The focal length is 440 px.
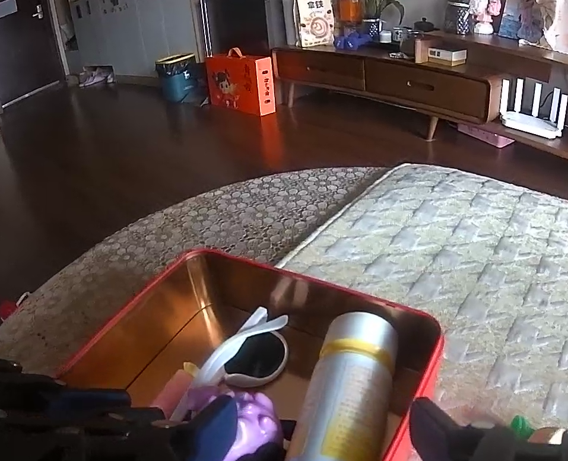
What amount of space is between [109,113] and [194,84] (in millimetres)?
713

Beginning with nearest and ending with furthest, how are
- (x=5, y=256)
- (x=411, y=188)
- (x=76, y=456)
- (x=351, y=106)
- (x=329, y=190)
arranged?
1. (x=76, y=456)
2. (x=411, y=188)
3. (x=329, y=190)
4. (x=5, y=256)
5. (x=351, y=106)

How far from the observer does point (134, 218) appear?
5.176 ft

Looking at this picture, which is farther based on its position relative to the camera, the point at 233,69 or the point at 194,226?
the point at 233,69

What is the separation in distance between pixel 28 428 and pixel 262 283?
0.187m

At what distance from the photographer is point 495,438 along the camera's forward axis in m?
0.079

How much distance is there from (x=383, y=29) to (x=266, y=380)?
6.751 feet

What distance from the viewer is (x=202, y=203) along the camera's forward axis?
1.679 ft

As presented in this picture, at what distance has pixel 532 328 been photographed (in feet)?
0.942

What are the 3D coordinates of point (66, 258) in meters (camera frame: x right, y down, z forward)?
(-0.764, 0.074, 1.422)

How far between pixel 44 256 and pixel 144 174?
60.1 cm

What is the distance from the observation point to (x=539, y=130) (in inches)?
56.22

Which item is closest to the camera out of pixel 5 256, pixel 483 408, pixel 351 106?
pixel 483 408

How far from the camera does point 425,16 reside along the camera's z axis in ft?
5.990

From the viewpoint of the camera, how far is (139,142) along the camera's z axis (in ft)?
7.408

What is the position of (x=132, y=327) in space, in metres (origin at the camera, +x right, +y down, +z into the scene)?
(-0.100, 0.061, 0.274)

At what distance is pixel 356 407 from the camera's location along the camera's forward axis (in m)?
0.198

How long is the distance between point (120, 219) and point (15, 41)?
433.3 cm

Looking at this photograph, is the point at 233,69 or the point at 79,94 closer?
the point at 233,69

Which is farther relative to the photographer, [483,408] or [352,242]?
[352,242]

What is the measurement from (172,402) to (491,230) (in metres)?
0.320

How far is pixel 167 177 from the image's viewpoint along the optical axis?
1.819 metres

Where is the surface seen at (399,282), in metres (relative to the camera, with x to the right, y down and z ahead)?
(0.093, 0.041, 0.350)
